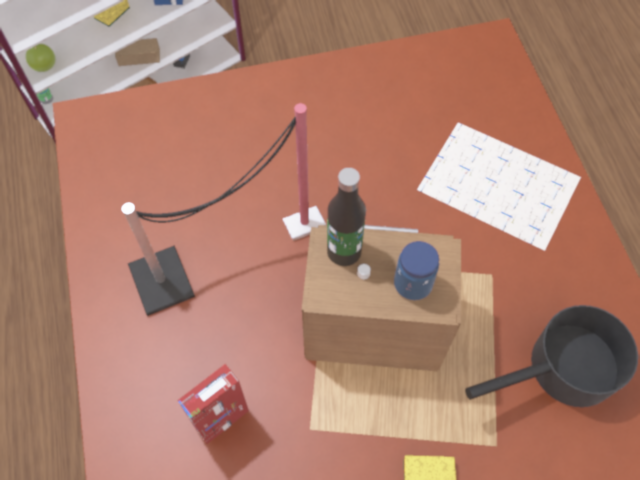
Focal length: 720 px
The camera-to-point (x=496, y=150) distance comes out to 1.63 m.
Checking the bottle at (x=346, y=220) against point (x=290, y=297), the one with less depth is the bottle at (x=346, y=220).
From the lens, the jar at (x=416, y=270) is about 1.11 m away.
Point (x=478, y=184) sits 1.58 m from the camera.
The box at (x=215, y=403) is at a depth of 1.18 m.
